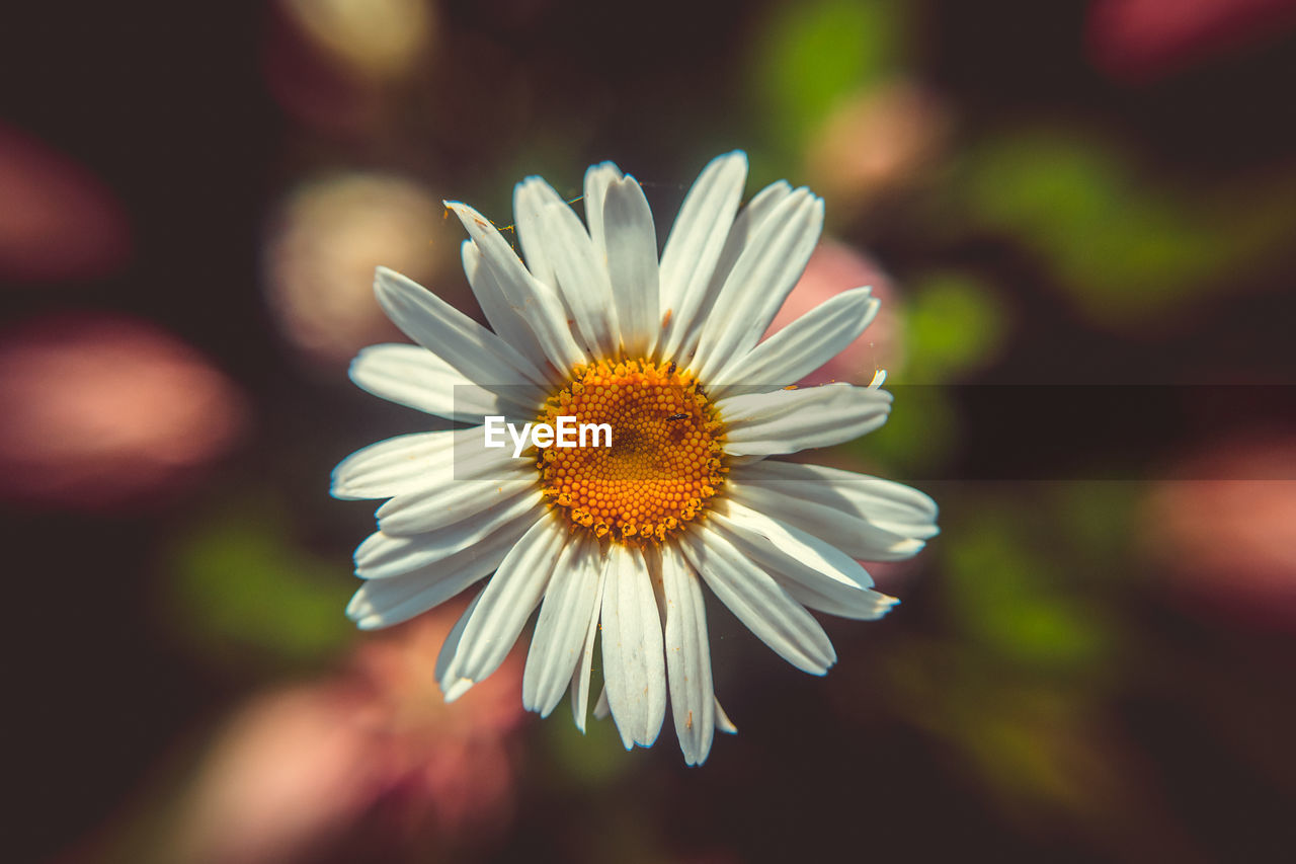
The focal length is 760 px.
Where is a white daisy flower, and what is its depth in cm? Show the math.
Pixel: (655, 458)
Opposite edges: (525, 702), (743, 157)
Apparent size = √((743 - 525)² + (702 - 157)²) = 587 px
True size ≈ 5.0 cm
Depth = focal length · true size / apparent size = 760 · 5.0 / 587 = 6.5 cm
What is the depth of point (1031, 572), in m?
0.092
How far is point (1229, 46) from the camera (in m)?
0.089
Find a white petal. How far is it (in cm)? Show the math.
Pixel: (687, 655)
Opposite edges: (671, 544), (698, 765)
Apparent size = √((698 - 671)² + (765 - 544)²) = 223 px
True size ≈ 1.9 cm
Depth = focal length · true size / apparent size = 760 · 1.9 / 223 = 6.5 cm
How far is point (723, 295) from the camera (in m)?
0.063
